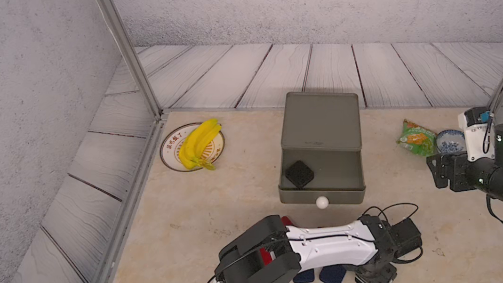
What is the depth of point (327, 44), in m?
1.09
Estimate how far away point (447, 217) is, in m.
0.98
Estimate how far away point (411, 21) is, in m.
1.03
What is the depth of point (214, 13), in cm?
100.5
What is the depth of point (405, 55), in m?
1.11
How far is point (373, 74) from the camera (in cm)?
116.7
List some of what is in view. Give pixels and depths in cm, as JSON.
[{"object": "green snack packet", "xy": [421, 140], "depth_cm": 108.9}, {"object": "yellow toy banana bunch", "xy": [192, 153], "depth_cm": 105.1}]
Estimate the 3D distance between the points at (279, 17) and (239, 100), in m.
0.35
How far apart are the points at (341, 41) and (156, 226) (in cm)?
74.9
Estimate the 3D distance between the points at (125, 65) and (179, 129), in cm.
25.0
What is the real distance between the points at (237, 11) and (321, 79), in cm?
34.6
